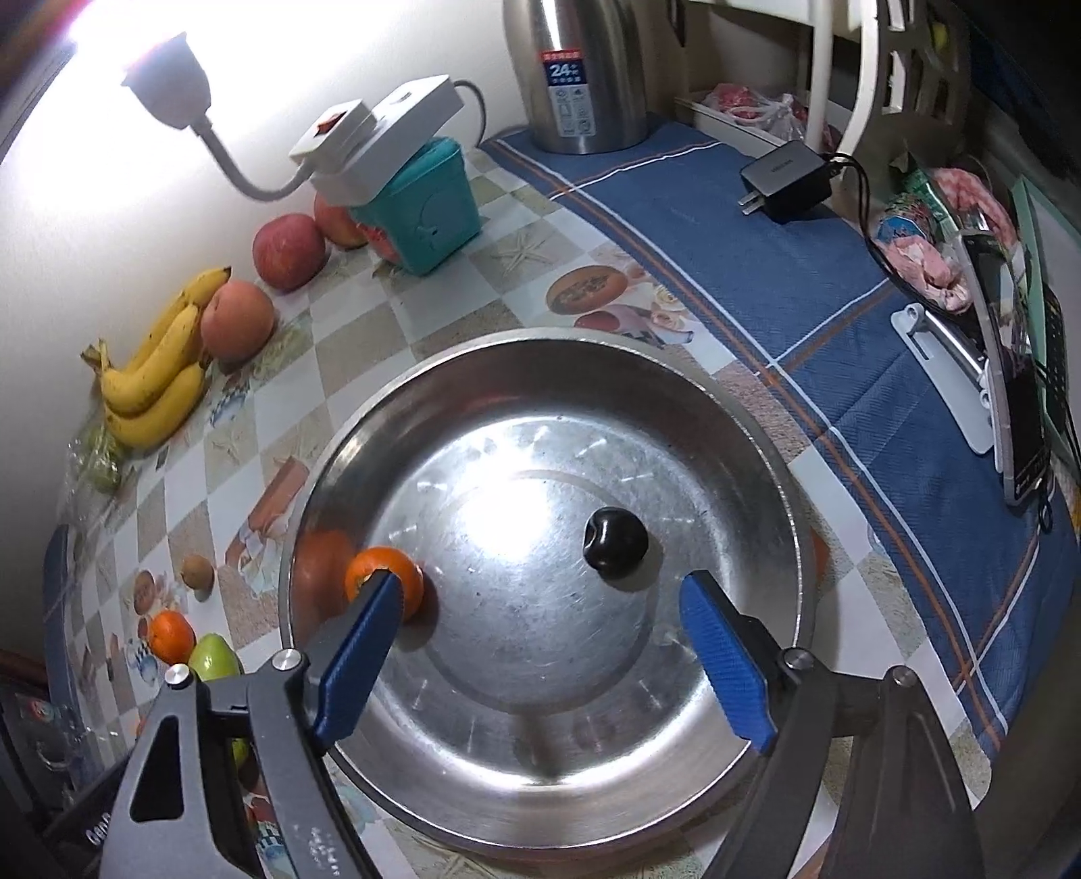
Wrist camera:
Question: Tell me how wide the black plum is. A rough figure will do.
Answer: About 3 centimeters.

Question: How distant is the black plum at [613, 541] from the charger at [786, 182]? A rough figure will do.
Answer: About 28 centimeters.

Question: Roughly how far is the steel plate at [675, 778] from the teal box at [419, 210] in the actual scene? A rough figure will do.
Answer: About 34 centimeters.

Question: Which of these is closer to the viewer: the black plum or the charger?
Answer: The black plum.

